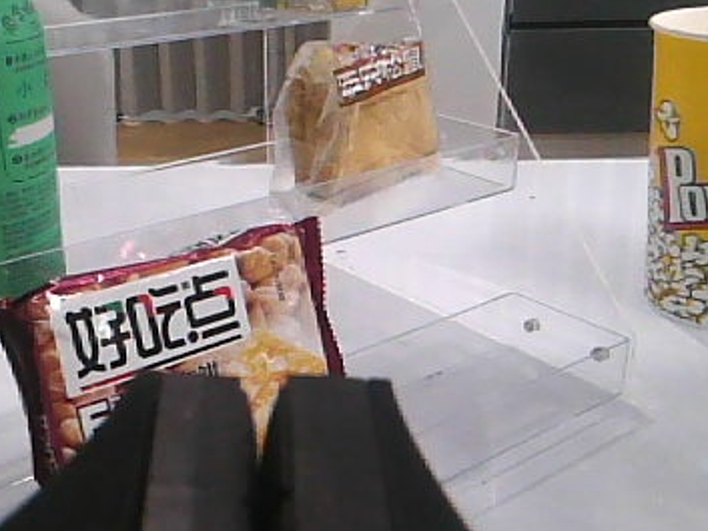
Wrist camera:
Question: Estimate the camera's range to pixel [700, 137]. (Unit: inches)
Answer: approximately 22.8in

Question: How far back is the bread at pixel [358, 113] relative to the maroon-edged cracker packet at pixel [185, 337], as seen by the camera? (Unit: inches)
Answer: approximately 4.4in

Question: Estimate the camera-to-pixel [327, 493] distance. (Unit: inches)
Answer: approximately 3.5in

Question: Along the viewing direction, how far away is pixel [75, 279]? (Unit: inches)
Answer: approximately 14.0in

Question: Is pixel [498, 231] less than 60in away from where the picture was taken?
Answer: yes

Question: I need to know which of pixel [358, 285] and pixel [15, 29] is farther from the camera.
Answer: pixel [358, 285]

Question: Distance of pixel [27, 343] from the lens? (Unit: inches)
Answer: approximately 13.5in

